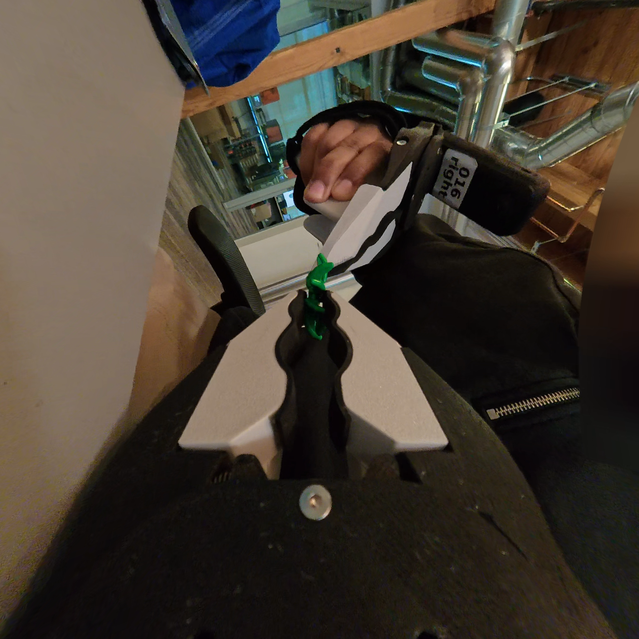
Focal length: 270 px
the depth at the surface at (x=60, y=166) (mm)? approx. 87 mm
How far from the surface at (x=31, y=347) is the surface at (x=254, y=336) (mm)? approx. 56 mm
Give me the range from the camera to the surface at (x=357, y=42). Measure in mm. approx. 2098 mm
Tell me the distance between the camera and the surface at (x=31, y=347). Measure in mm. approx. 60 mm
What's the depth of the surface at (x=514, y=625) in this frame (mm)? approx. 38 mm
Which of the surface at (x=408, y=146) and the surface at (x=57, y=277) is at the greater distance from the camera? the surface at (x=408, y=146)
